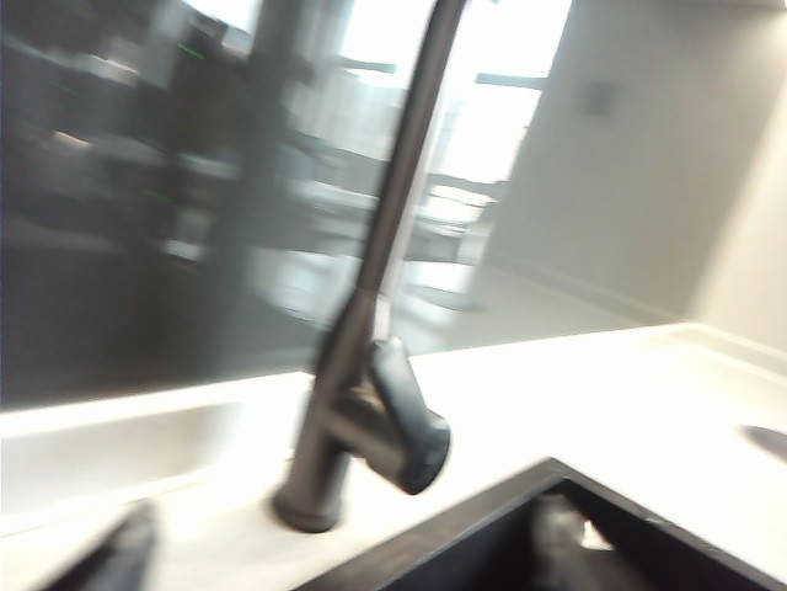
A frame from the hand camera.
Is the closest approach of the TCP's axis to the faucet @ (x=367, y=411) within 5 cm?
Nope
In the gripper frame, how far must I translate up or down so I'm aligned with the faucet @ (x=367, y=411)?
115 mm down.
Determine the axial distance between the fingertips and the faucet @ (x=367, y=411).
Roughly 162 mm.
